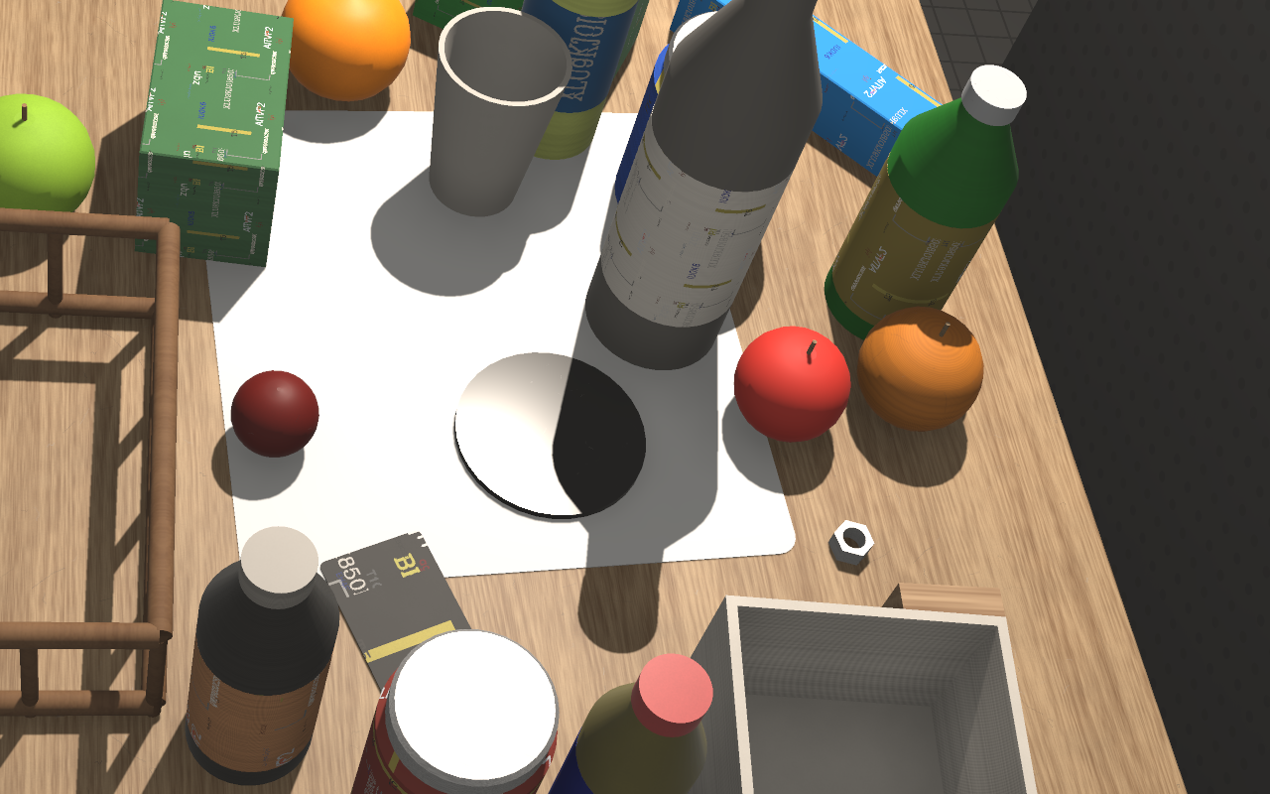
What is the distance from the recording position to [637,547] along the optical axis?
97.3cm

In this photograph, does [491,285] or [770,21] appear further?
[491,285]

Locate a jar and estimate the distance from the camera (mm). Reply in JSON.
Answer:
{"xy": [462, 721], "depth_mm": 760}

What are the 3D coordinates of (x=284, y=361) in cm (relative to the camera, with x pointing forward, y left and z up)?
(98.6, 18.1, 1.8)

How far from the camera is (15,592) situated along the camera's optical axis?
0.879 m

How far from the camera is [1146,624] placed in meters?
1.418

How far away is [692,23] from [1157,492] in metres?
0.581

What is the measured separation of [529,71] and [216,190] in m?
0.188

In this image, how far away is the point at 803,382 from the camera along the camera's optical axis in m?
0.991

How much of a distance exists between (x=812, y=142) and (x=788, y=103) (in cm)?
28.5

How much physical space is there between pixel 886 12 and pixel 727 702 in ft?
1.899

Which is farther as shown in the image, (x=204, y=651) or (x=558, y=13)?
(x=558, y=13)

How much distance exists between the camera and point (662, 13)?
120.4 centimetres

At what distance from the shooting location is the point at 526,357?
101.9 cm

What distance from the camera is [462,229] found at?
1064mm

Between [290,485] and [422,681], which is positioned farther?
[290,485]

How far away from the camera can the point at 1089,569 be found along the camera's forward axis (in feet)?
3.397

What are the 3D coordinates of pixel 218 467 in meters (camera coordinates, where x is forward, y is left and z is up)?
(0.942, 0.205, -0.035)
